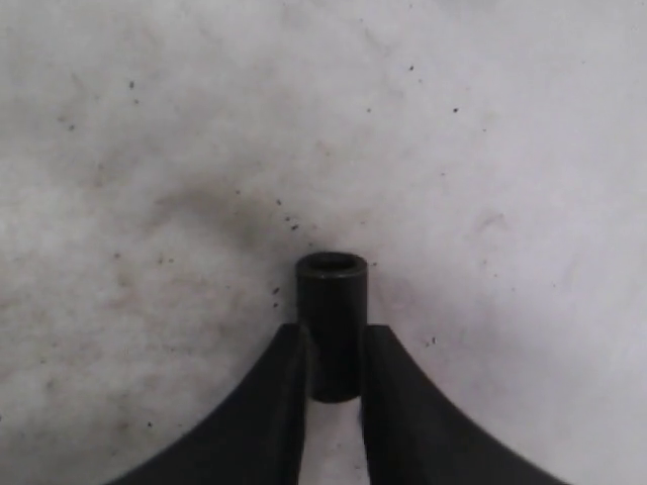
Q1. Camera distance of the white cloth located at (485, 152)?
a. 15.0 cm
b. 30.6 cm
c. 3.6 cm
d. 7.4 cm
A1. a. 15.0 cm

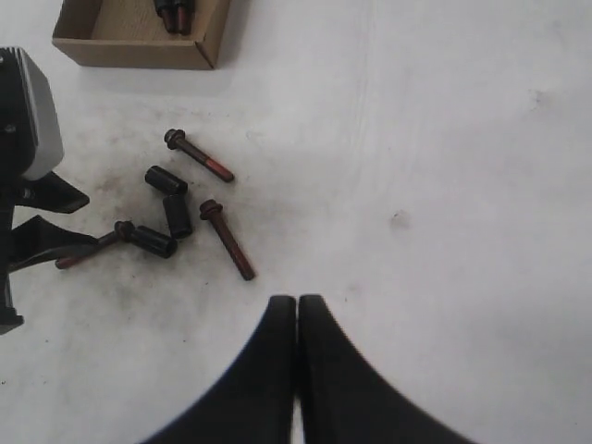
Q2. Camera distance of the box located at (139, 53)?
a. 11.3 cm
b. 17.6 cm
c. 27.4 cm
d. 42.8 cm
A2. d. 42.8 cm

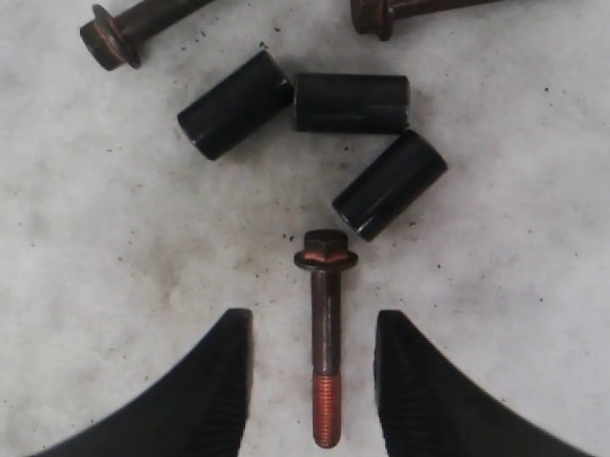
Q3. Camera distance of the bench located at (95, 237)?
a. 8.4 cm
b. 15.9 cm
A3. b. 15.9 cm

